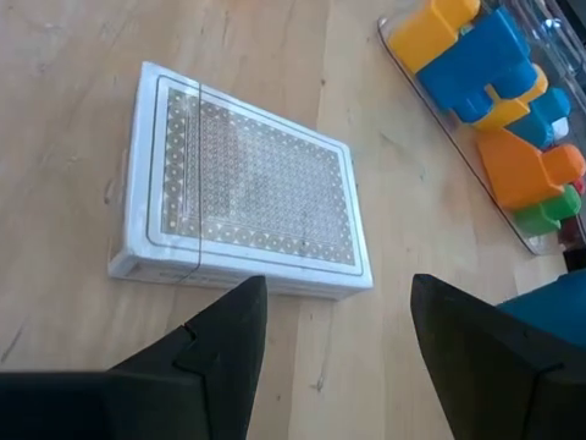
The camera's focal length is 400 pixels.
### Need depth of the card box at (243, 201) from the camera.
12.8 centimetres.

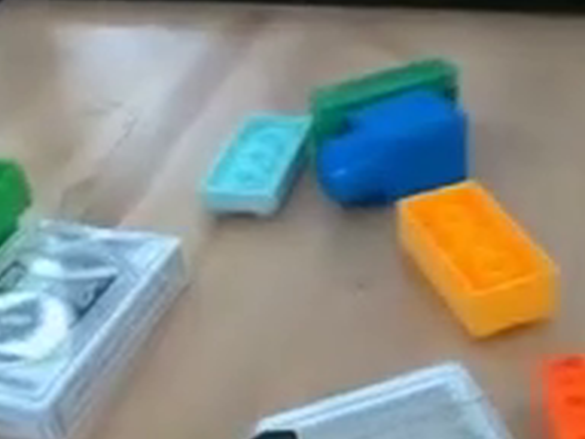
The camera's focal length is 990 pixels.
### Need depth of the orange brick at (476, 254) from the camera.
34.0 centimetres.

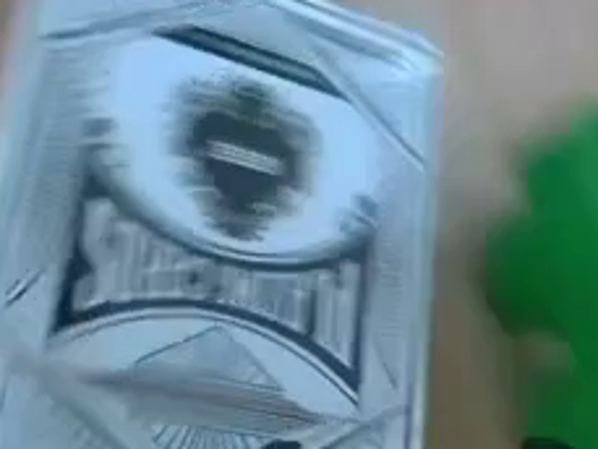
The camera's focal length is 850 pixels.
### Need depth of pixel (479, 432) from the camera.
14.5 centimetres.

